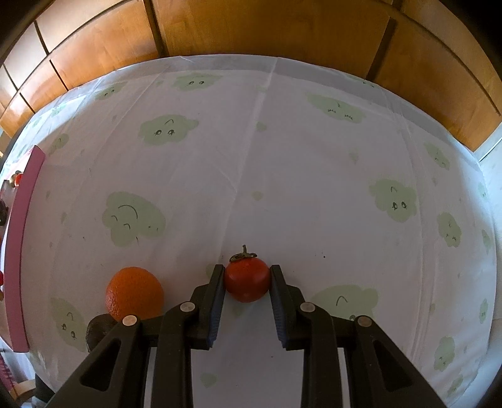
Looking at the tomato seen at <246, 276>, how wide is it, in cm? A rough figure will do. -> Approx. 3 cm
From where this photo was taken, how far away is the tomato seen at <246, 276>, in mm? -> Approx. 106 mm
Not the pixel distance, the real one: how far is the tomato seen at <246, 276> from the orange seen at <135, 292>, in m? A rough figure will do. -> Approx. 0.07 m
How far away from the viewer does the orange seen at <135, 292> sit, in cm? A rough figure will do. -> Approx. 9 cm
